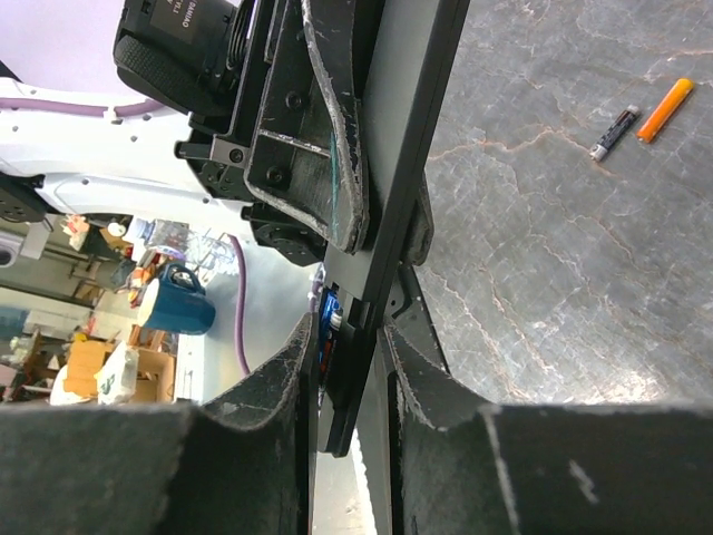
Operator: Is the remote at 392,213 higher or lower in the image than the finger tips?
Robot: higher
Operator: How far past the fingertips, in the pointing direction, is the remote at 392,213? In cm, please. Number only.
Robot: 0.6
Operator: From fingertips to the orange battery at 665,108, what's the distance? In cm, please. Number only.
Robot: 28.1
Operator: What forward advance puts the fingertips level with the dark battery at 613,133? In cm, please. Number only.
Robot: 18.9
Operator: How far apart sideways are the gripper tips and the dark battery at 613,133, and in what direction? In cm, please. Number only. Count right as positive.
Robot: 19.1
